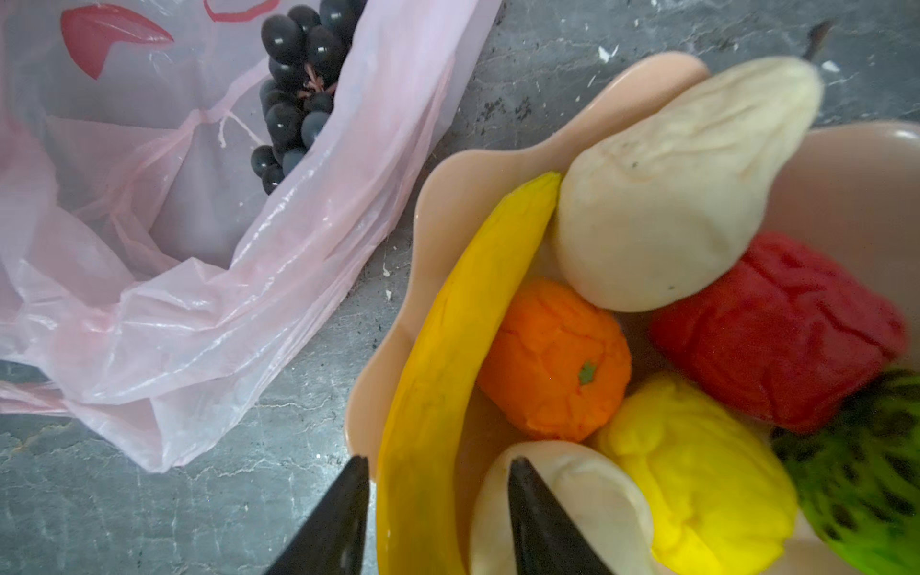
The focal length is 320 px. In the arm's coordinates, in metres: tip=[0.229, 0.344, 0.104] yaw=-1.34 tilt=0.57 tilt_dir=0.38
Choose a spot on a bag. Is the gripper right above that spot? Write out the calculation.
Bag: pixel (174, 278)
Where the gripper would land: (440, 455)
Error right in the image ≈ -0.108 m
Error up in the image ≈ 0.058 m
Image right, in the arm's axes = (cos(yaw), sin(yaw)) = (cos(-1.34), sin(-1.34)) = (0.229, -0.973)
Image up, in the arm's axes = (-sin(yaw), cos(yaw)) = (0.973, 0.229)
Move = error right × image right + error up × image up = -0.108 × (0.229, -0.973) + 0.058 × (0.973, 0.229) = (0.032, 0.118) m
Target = tip + move = (0.229, 0.344) + (0.032, 0.118) = (0.261, 0.462) m
Distance to move = √(0.032² + 0.118²) = 0.122 m
Lined up (within 0.02 m)? 0.122 ≥ 0.02, so no
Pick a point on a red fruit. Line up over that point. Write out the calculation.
Red fruit: pixel (784, 336)
Where the gripper would land: (440, 455)
Error right in the image ≈ 0.116 m
Error up in the image ≈ 0.036 m
Image right, in the arm's axes = (cos(yaw), sin(yaw)) = (cos(-1.34), sin(-1.34)) = (0.229, -0.973)
Image up, in the arm's axes = (-sin(yaw), cos(yaw)) = (0.973, 0.229)
Move = error right × image right + error up × image up = 0.116 × (0.229, -0.973) + 0.036 × (0.973, 0.229) = (0.062, -0.105) m
Target = tip + move = (0.229, 0.344) + (0.062, -0.105) = (0.291, 0.239) m
Distance to move = √(0.062² + (-0.105)²) = 0.122 m
Already lined up (within 0.02 m)? 0.122 ≥ 0.02, so no
